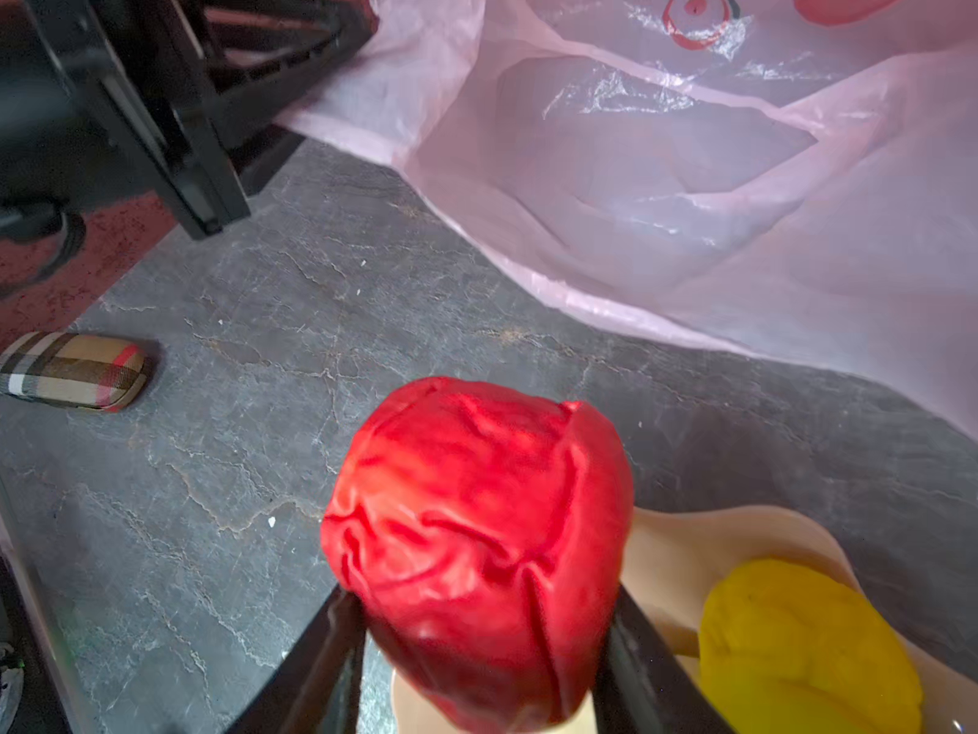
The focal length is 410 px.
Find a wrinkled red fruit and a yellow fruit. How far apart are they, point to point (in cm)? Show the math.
Wrinkled red fruit: pixel (478, 513), depth: about 7.3 cm
Yellow fruit: pixel (804, 661), depth: about 14.4 cm
Offset across the image: about 13.7 cm
Depth offset = 14.4 - 7.3 = 7.1 cm
Distance = sqrt(offset across the image^2 + depth offset^2) = sqrt(13.7^2 + 7.1^2) = 15.4 cm
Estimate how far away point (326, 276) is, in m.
0.381
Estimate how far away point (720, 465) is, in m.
0.250
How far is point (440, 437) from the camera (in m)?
0.082
